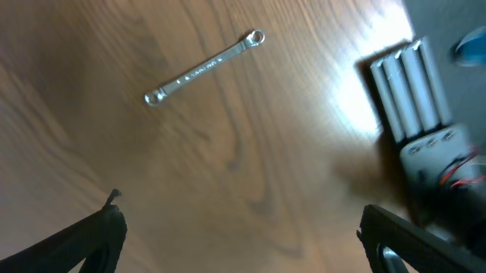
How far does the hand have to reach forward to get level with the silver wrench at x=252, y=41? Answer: 23 cm
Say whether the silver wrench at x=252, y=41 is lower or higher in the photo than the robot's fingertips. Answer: higher
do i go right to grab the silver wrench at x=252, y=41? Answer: yes
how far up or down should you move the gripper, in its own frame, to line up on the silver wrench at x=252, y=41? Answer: up by 5 cm
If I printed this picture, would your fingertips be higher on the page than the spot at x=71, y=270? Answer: yes
